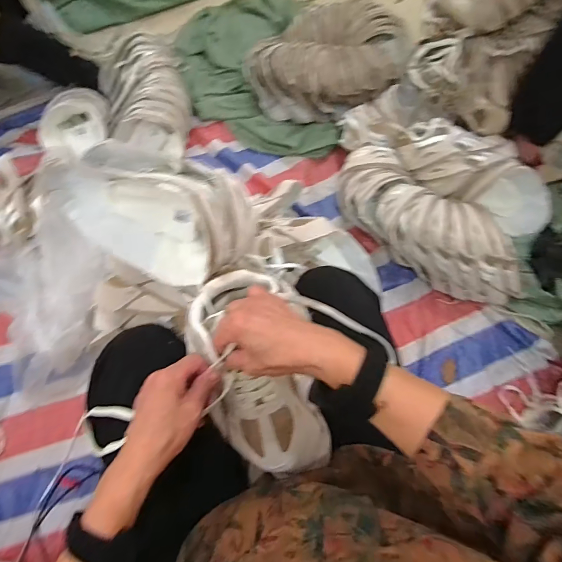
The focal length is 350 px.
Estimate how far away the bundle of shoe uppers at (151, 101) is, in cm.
101.4
